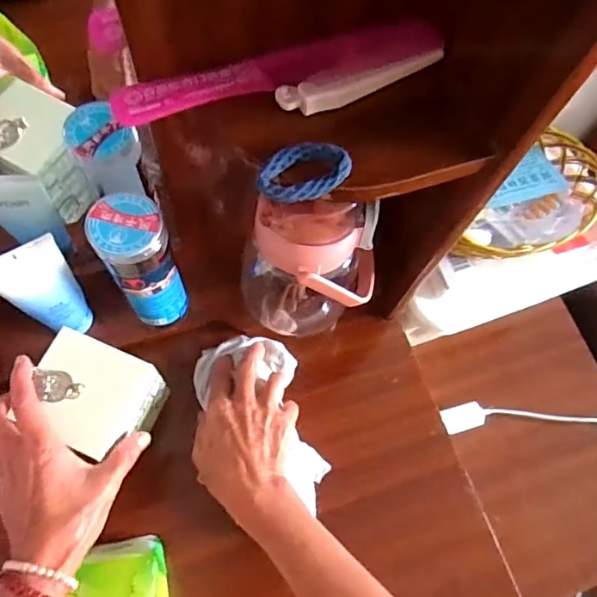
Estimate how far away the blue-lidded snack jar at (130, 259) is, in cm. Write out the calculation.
Opposite edges: (103, 196), (183, 317)
Physical size ≈ 12.1 cm
Size in the image = √((183 - 103)² + (317 - 196)²) = 145 px
Focal length ≈ 520 px
Distance from the camera = focal length · physical size / size in the image = 520 · 12.1 / 145 = 43.4 cm
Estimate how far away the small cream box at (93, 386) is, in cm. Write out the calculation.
Opposite edges: (33, 369), (153, 426)
Physical size ≈ 11.2 cm
Size in the image = √((153 - 33)² + (426 - 369)²) = 133 px
Distance from the camera = focal length · physical size / size in the image = 520 · 11.2 / 133 = 43.8 cm
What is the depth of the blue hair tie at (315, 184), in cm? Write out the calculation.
Opposite edges: (257, 179), (352, 165)
Physical size ≈ 5.2 cm
Size in the image = √((352 - 257)² + (179 - 165)²) = 96 px
Distance from the camera = focal length · physical size / size in the image = 520 · 5.2 / 96 = 28.2 cm
